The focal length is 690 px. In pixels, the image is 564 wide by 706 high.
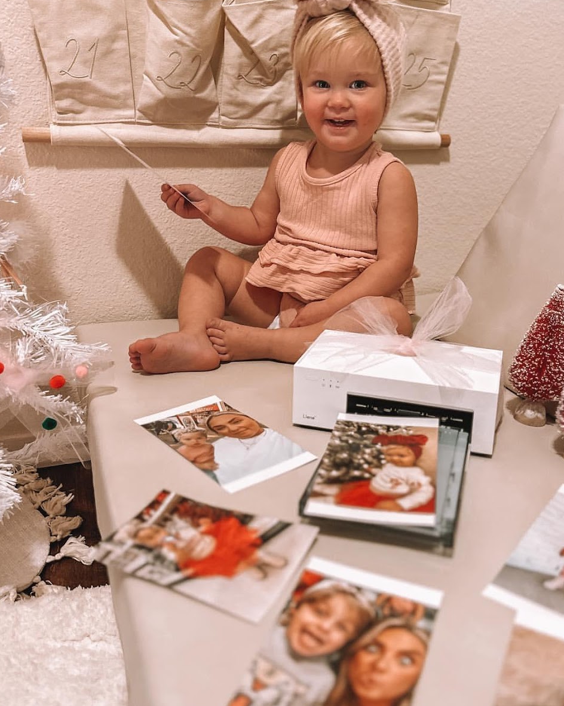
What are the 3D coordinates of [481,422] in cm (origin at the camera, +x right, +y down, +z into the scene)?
(26, 9, 90)

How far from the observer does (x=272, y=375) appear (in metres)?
1.13

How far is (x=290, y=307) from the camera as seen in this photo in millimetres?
1237

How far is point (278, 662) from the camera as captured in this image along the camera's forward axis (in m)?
0.60

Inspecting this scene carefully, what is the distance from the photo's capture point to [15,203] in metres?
1.24

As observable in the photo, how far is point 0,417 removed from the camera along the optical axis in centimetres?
118

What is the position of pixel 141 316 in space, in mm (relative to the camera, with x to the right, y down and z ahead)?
(-284, -75, 1411)

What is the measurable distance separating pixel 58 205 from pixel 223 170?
0.31m

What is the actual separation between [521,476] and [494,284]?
1.30ft

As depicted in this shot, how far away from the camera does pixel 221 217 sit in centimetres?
123

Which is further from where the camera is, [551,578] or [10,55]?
[10,55]

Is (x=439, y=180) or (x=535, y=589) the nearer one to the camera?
(x=535, y=589)

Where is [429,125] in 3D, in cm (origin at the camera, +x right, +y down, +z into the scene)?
(31, -48, 140)

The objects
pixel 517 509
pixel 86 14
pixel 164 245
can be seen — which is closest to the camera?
pixel 517 509

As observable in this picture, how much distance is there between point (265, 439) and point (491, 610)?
37 centimetres

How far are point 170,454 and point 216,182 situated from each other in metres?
0.63

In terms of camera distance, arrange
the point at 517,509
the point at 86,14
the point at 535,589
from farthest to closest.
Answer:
1. the point at 86,14
2. the point at 517,509
3. the point at 535,589

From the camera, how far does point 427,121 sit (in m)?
1.40

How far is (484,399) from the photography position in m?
0.88

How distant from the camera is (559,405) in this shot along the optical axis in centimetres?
92

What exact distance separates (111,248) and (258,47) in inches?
18.2

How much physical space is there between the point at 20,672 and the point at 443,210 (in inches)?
45.6

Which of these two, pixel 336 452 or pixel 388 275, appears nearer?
pixel 336 452
